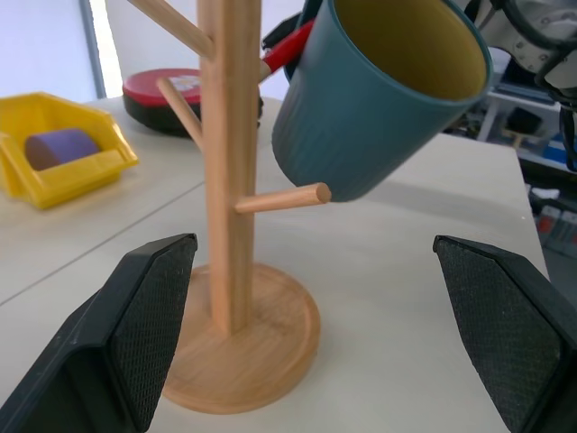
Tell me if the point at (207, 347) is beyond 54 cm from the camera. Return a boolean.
false

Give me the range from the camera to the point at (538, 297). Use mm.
66 mm

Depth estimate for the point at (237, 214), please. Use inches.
7.6 in

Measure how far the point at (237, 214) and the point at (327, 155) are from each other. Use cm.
5.8 cm

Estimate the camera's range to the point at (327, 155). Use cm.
18.6 cm

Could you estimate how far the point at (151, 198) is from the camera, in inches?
16.6 in

